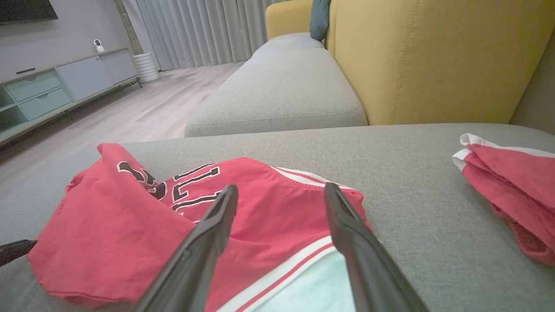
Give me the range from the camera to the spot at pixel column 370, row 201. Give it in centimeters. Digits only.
24.7
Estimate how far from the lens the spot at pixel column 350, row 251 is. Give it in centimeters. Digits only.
7.6
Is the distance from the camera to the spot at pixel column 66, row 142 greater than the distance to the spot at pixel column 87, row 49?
no
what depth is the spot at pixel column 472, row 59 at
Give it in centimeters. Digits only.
41.3
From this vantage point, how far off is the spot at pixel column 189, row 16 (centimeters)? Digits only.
323.3
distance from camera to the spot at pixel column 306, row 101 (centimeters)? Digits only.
62.7
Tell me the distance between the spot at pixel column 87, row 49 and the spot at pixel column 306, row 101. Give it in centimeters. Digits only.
320.3
